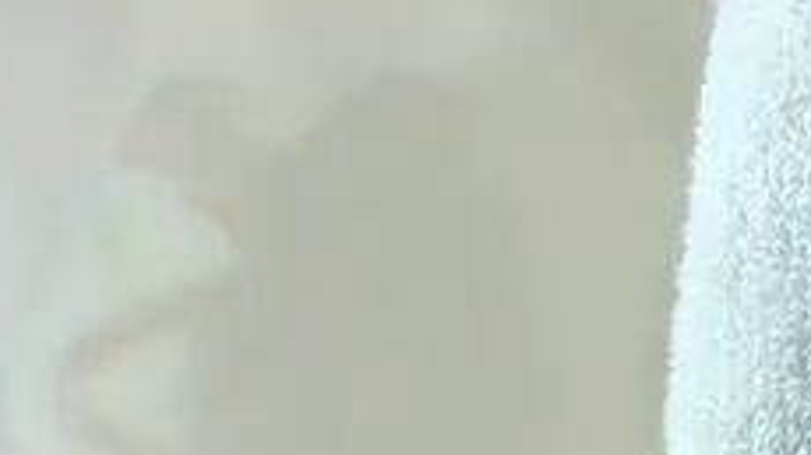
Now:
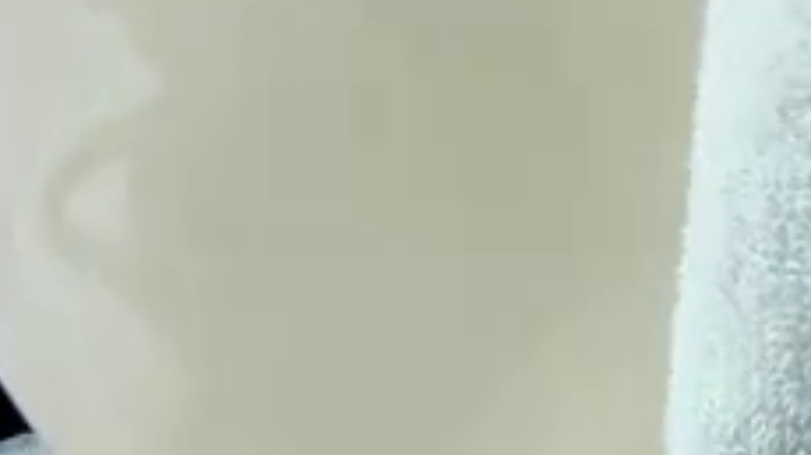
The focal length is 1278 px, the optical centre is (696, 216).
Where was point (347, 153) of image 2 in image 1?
[512, 346]
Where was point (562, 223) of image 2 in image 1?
out of view
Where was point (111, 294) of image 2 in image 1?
out of view
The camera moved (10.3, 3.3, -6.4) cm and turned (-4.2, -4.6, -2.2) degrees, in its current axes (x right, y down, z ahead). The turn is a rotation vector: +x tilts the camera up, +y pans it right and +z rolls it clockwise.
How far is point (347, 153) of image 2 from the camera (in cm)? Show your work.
Same point in image 1: (512, 346)
Lens distortion: too large to triangulate
Depth by eye ≈ 46.2 cm
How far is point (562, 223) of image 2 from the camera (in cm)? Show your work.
Same point in image 1: out of view, so can't triangulate
Depth by eye ≈ 38.8 cm
